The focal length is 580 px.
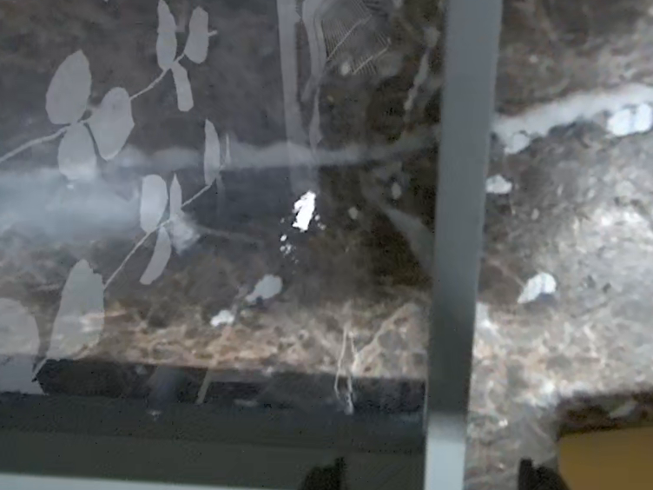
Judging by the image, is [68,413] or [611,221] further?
[68,413]

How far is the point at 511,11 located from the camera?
88 mm

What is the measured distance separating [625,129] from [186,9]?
77 millimetres

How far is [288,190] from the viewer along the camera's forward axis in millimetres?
112

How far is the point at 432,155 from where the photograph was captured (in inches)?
4.04

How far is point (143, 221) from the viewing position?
0.122 m

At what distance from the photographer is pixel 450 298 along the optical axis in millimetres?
91

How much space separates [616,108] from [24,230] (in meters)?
0.114

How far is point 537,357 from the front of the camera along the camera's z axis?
0.119 m

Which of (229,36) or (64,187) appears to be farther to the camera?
(64,187)

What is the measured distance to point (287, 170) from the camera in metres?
0.110

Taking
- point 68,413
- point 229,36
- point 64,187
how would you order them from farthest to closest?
1. point 68,413
2. point 64,187
3. point 229,36

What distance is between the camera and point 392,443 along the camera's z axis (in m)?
0.128

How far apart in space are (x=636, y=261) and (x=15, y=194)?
0.119 m

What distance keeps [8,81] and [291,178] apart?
2.01 inches

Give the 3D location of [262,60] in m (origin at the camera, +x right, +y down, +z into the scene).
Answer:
(-0.010, -0.030, 0.101)

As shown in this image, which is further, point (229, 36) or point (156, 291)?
point (156, 291)

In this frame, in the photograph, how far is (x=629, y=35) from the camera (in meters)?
0.085

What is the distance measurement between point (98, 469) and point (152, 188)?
53 mm

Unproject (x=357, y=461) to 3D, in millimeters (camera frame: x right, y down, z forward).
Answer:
(7, 40, 126)

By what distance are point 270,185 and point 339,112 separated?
0.063 feet

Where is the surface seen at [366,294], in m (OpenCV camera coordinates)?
(0.009, 0.009, 0.119)

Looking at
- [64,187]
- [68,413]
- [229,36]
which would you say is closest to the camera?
[229,36]
